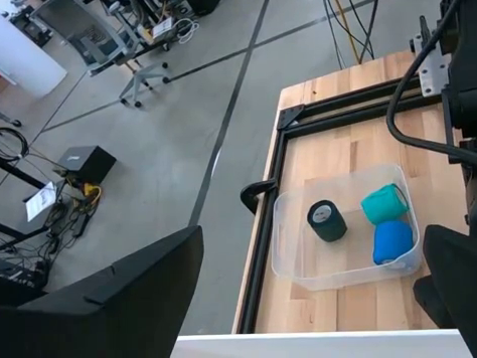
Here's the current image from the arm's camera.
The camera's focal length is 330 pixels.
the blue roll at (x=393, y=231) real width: 1.9 inches
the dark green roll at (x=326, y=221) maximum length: 2.5 inches
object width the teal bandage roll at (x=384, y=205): 2.3 inches
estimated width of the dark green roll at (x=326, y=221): 1.8 inches
